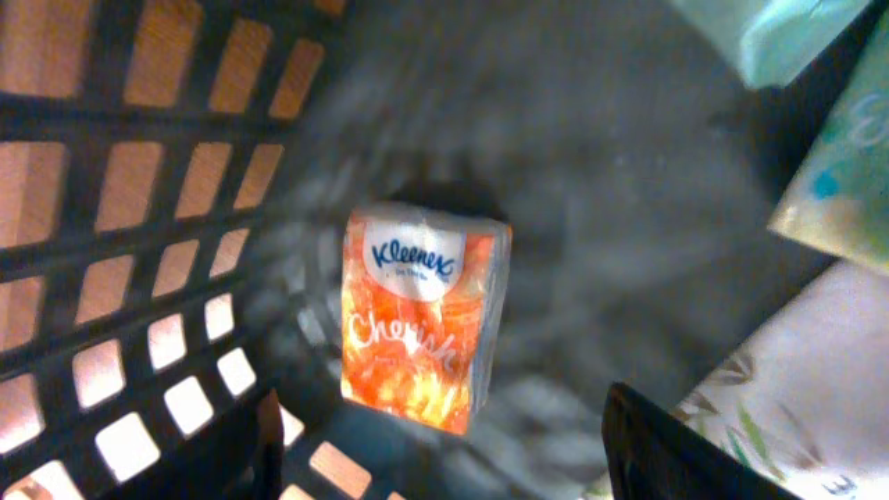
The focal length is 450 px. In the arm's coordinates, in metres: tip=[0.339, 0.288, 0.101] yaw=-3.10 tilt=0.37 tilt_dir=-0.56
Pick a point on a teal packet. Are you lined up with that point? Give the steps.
Teal packet: pixel (770, 35)
Spot straight below the gripper: (502, 302)
Offset right in the picture ≈ 0.062 m
Offset up in the picture ≈ 0.078 m
Picture right, in the arm's axes = (cos(yaw), sin(yaw)) = (cos(-3.10), sin(-3.10)) = (-0.999, -0.042)
Picture up, in the arm's axes = (-sin(yaw), cos(yaw)) = (0.042, -0.999)
Move = offset right × picture right + offset up × picture up = 0.062 × (-0.999, -0.042) + 0.078 × (0.042, -0.999) = (-0.059, -0.081) m
Target = tip + move = (0.339, 0.288) + (-0.059, -0.081) = (0.280, 0.207) m
Length of the move = √((-0.059)² + (-0.081)²) = 0.100 m
Lined up (within 0.02 m)? 0.100 ≥ 0.02, so no
